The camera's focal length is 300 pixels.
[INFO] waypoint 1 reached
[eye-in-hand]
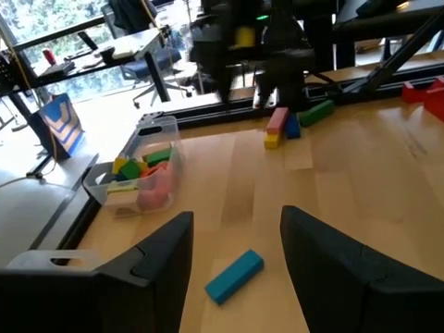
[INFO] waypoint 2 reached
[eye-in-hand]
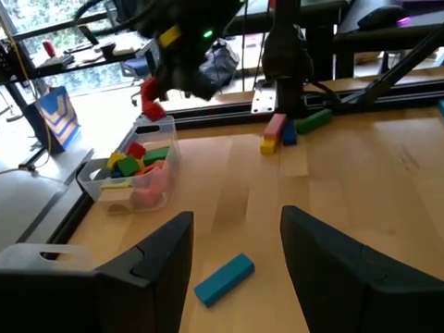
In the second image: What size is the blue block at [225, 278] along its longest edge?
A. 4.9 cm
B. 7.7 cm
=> B
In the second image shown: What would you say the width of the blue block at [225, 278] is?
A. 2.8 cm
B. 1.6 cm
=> A
